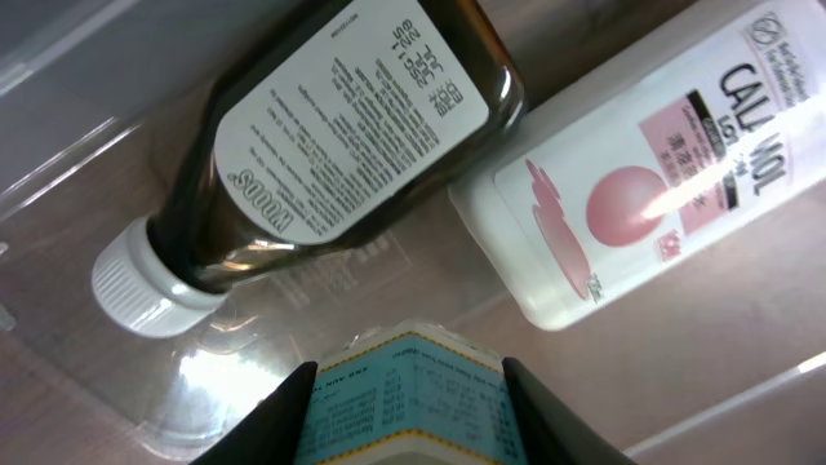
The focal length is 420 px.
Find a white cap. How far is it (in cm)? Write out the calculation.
Position in the image: (152, 304)
Opposite edges: (107, 248), (189, 327)
Size in the image = √((189 − 107)² + (327 − 248)²) = 114 px
Real size ≈ 2.7 cm
Depth = focal length × real size ÷ size in the image = 420 × 2.7 ÷ 114 = 9.9 cm
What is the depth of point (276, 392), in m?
0.08
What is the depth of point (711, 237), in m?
0.12
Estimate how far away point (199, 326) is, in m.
0.15
